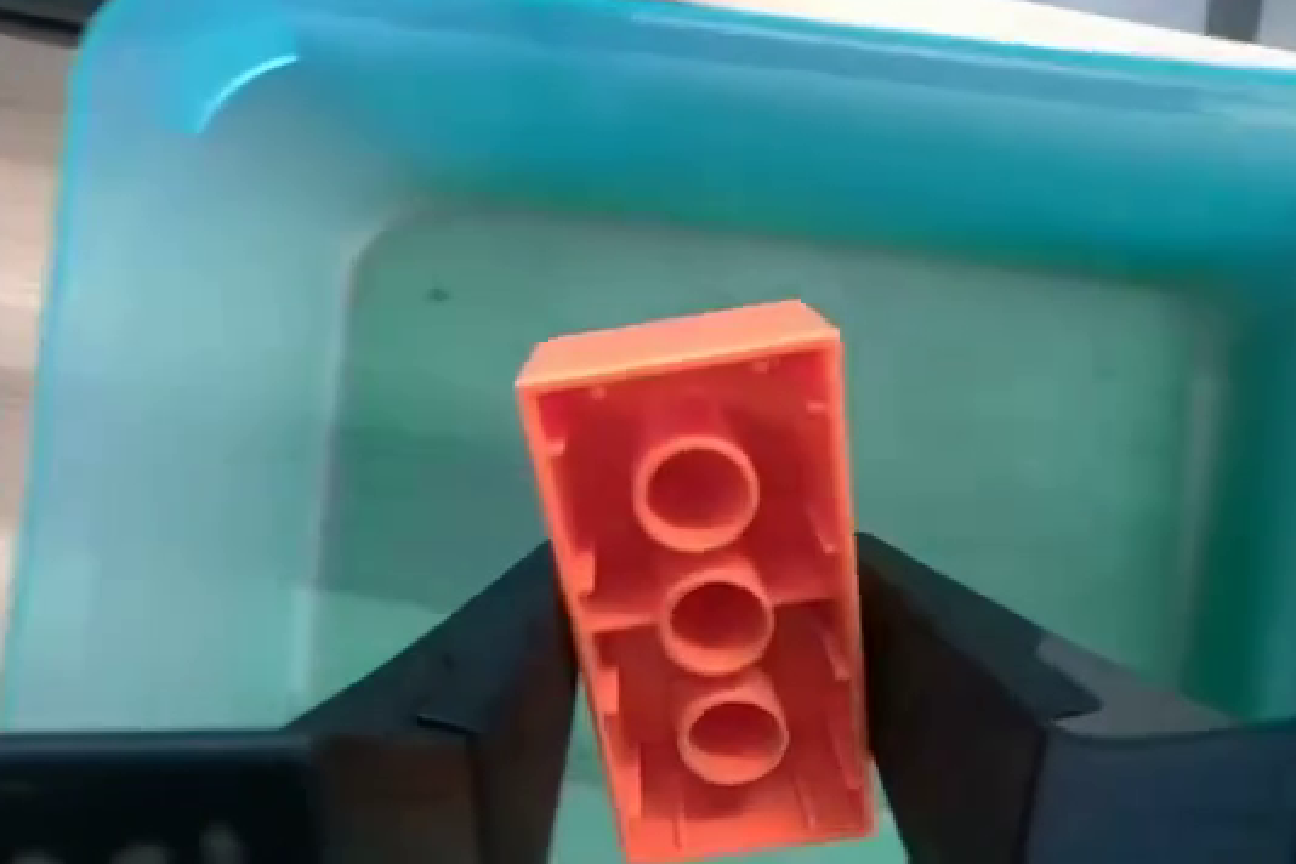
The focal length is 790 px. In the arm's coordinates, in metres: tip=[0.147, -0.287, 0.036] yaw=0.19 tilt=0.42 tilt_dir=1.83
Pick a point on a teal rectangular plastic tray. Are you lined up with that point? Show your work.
Teal rectangular plastic tray: at (1112, 239)
Spot straight below the gripper: (718, 564)
Gap right in the image ≈ 0.074 m
Gap up in the image ≈ 0.055 m
Image right, in the arm's axes = (cos(yaw), sin(yaw)) = (cos(0.19), sin(0.19)) = (0.982, 0.189)
Image up, in the arm's axes = (-sin(yaw), cos(yaw)) = (-0.189, 0.982)
Move = gap right · image right + gap up · image up = 0.074 · (0.982, 0.189) + 0.055 · (-0.189, 0.982) = (0.062, 0.068) m
Target = tip + move = (0.147, -0.287) + (0.062, 0.068) = (0.209, -0.219) m
Distance to move = √(0.062² + 0.068²) = 0.092 m
Lined up (within 0.02 m)? 0.092 ≥ 0.02, so no
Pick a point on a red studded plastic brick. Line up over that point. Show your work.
Red studded plastic brick: at (700, 576)
Spot straight below the gripper: (718, 564)
Gap right in the image ≈ -0.003 m
Gap up in the image ≈ 0.002 m
Image right, in the arm's axes = (cos(yaw), sin(yaw)) = (cos(0.19), sin(0.19)) = (0.982, 0.189)
Image up, in the arm's axes = (-sin(yaw), cos(yaw)) = (-0.189, 0.982)
Move = gap right · image right + gap up · image up = -0.003 · (0.982, 0.189) + 0.002 · (-0.189, 0.982) = (-0.003, 0.001) m
Target = tip + move = (0.147, -0.287) + (-0.003, 0.001) = (0.144, -0.286) m
Distance to move = √((-0.003)² + 0.001²) = 0.003 m
Lined up before moving (within 0.02 m)? 0.003 < 0.02, so yes
